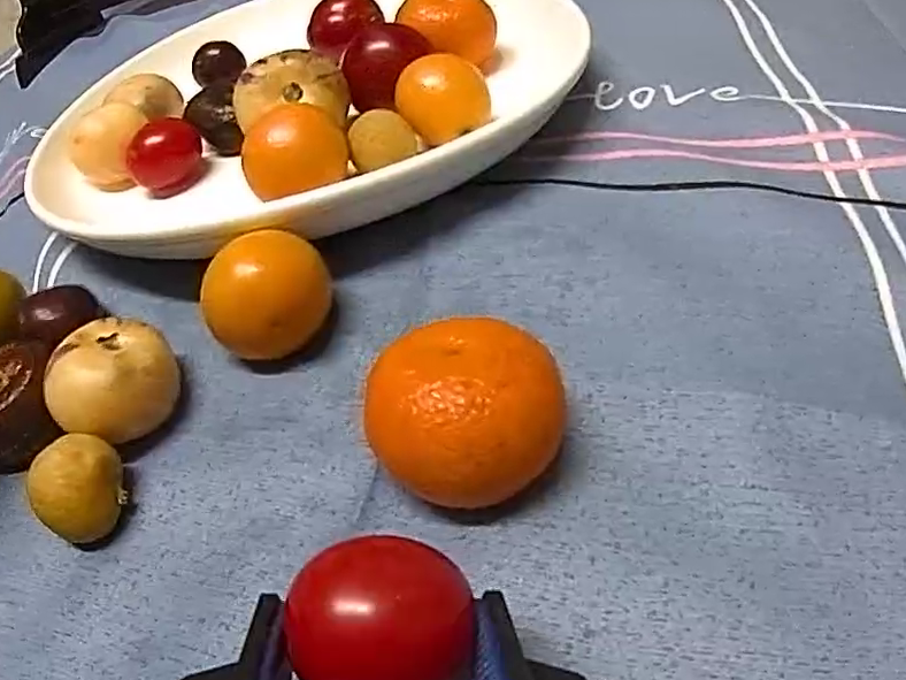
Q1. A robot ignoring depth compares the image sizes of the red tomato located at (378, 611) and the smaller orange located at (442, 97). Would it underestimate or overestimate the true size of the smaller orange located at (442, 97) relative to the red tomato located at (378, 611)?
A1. underestimate

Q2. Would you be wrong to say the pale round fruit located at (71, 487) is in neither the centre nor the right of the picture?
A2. no

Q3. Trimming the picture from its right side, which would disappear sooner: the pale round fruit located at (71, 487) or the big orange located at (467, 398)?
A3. the big orange

